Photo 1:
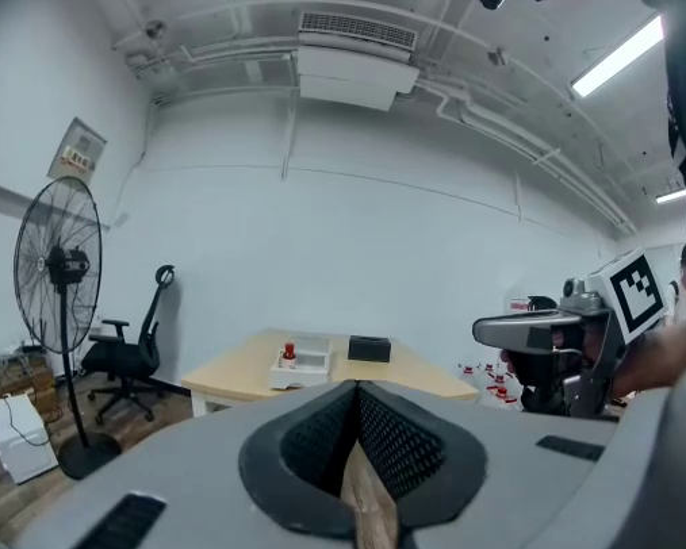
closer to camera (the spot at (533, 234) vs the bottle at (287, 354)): The bottle at (287, 354)
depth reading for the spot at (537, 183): 6.4 feet
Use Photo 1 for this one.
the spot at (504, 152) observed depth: 6.4 feet
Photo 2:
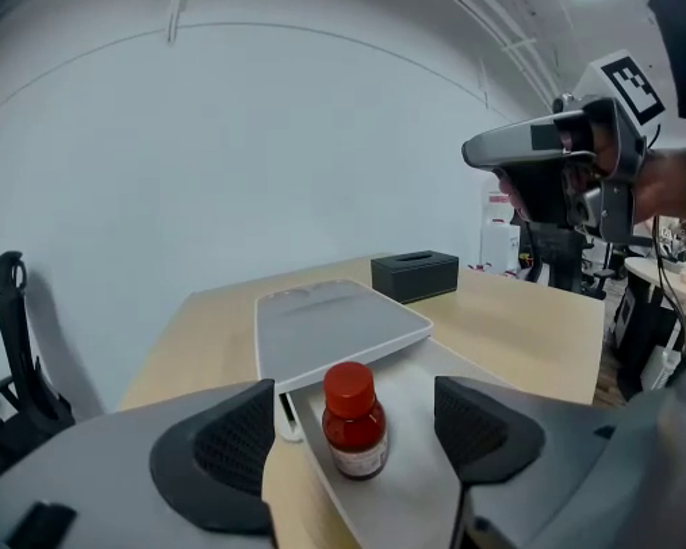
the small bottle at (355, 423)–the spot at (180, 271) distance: 3.2 feet
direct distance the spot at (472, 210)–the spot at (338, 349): 6.3 feet
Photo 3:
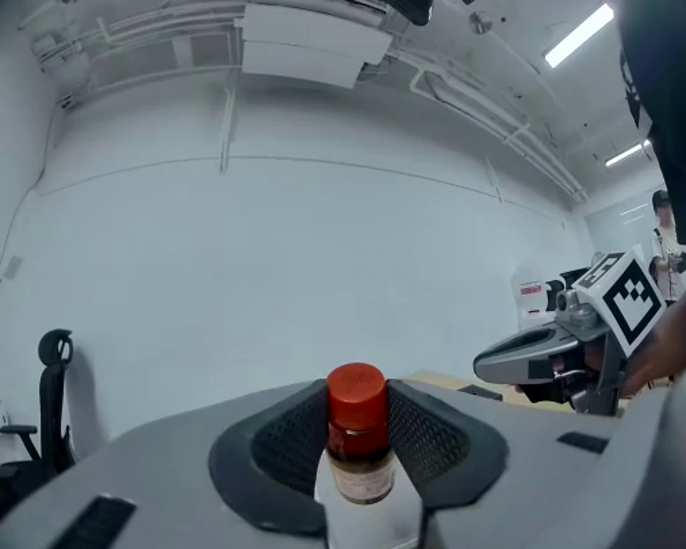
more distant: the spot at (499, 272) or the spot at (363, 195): The spot at (499, 272)
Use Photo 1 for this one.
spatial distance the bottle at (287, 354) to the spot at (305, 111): 7.2 feet
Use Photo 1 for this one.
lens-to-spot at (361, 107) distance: 5.9 feet
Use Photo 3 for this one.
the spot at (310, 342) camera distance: 3.1 feet
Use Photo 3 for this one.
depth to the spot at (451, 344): 3.9 feet
